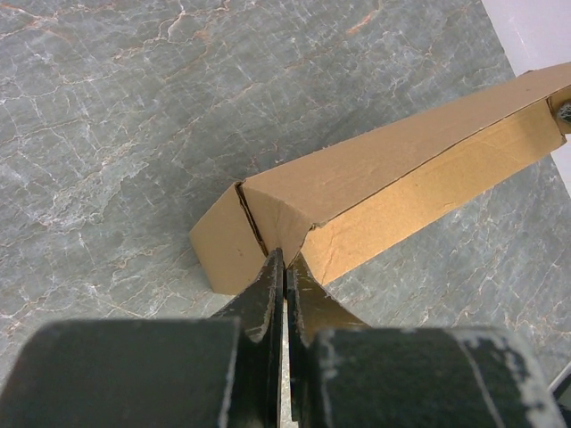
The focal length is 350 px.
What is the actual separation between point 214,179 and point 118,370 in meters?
0.317

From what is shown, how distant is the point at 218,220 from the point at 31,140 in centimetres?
18.6

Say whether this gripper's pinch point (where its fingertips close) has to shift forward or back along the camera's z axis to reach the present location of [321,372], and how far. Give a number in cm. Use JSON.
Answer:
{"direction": "back", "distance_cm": 11.6}

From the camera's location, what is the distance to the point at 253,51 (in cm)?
38.0

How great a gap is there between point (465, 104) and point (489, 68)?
0.381 metres

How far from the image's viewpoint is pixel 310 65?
1.333 ft

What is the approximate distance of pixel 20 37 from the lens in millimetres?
295

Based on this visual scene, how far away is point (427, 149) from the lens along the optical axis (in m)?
0.184

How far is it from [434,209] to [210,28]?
0.991 ft

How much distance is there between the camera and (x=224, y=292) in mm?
296

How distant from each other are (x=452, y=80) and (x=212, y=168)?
1.238 ft

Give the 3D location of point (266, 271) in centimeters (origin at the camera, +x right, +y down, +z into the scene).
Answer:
(-0.8, 1.9, 11.9)

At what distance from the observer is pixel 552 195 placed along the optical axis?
0.546m

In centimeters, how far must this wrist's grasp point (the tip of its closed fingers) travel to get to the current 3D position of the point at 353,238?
4.9

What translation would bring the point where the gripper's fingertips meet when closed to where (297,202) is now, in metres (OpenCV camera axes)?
(0.005, -0.024, -0.007)

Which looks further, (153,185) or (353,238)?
(153,185)

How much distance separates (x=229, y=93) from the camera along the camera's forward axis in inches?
14.22

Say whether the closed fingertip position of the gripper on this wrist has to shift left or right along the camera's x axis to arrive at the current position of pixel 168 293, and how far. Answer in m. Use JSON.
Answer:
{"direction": "left", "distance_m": 0.106}

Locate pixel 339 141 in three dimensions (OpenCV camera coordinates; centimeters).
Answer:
(5.6, -8.5, 40.4)

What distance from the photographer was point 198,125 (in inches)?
13.48

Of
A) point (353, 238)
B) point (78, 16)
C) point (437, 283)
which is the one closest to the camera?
point (353, 238)

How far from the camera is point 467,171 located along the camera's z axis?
8.69 inches

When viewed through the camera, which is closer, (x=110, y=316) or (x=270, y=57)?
(x=110, y=316)

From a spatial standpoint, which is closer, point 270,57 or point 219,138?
point 219,138

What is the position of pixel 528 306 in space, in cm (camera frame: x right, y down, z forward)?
(33.1, 12.7, 48.2)

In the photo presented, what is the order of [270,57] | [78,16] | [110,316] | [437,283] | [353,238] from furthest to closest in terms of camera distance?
1. [437,283]
2. [270,57]
3. [78,16]
4. [110,316]
5. [353,238]

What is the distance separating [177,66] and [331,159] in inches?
9.43
